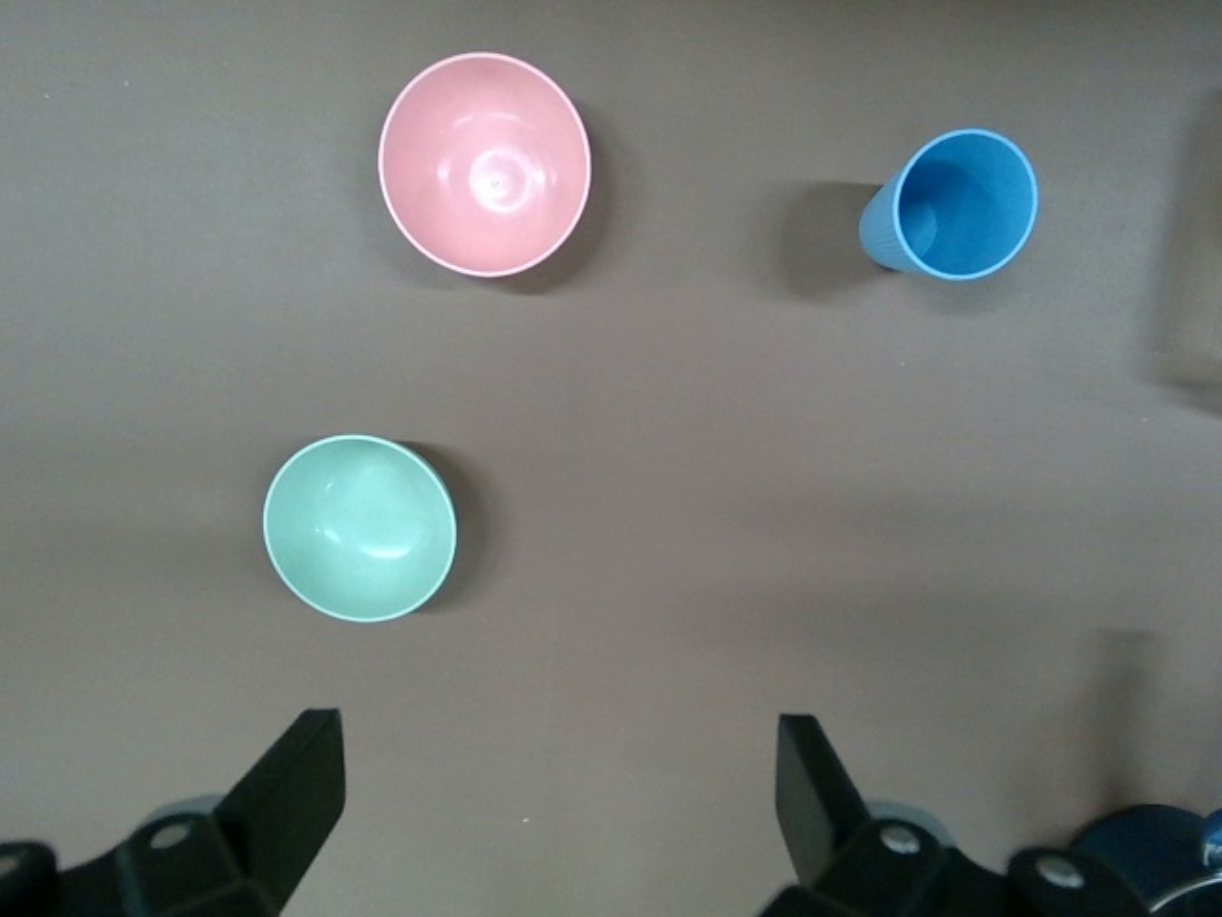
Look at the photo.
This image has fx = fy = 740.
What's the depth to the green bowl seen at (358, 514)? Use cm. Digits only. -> 56.3
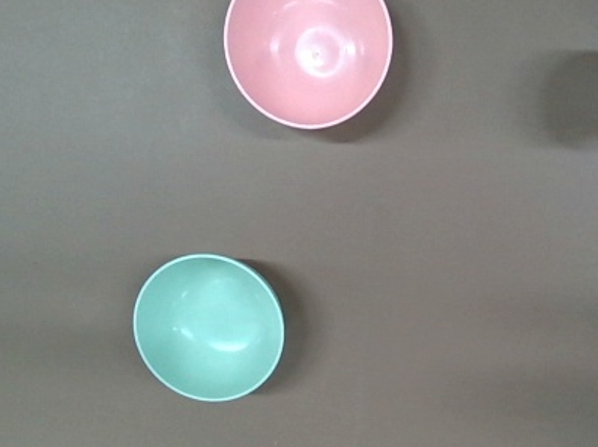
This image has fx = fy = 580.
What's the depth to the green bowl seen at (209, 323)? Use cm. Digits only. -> 56.3
